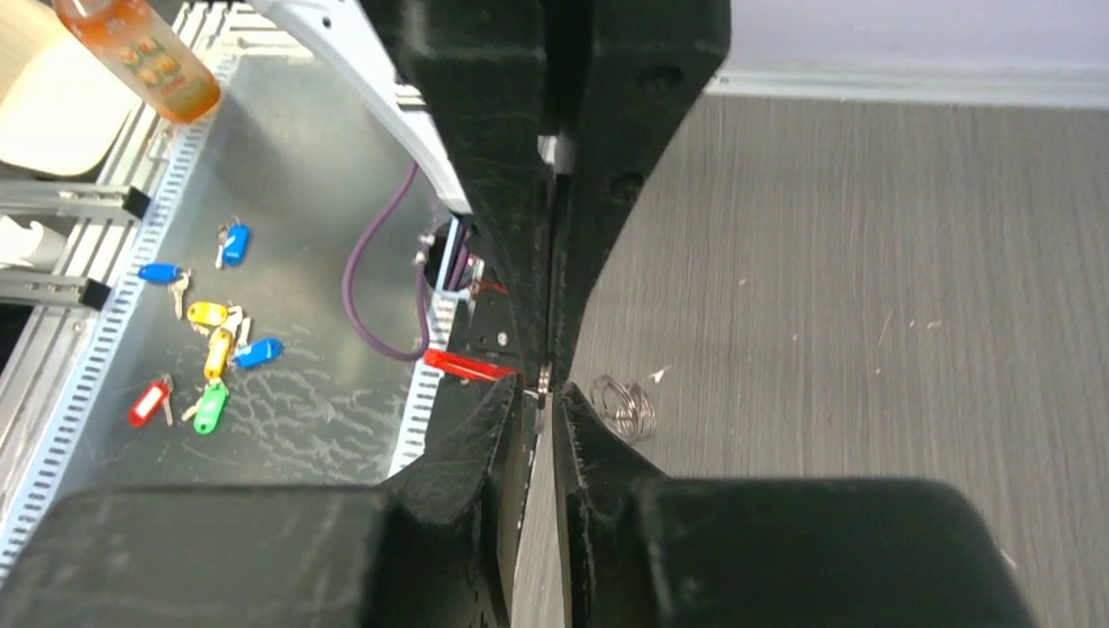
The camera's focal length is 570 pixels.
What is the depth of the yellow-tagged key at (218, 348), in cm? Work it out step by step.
Physical span ~ 5.2 cm
Endpoints: (209, 379), (224, 329)
Apparent span = sqrt((224 - 209)**2 + (379 - 329)**2) = 52 px
Depth = focal length * physical span / apparent span = 570 * 5.2 / 52 = 57.0 cm
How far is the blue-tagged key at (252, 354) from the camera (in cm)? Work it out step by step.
Physical span ~ 5.1 cm
Endpoints: (233, 361), (281, 345)
Apparent span = sqrt((281 - 233)**2 + (361 - 345)**2) = 51 px
Depth = focal length * physical span / apparent span = 570 * 5.1 / 51 = 57.0 cm
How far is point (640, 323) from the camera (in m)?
0.53
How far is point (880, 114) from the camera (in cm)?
57.2
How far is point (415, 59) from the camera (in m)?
0.09
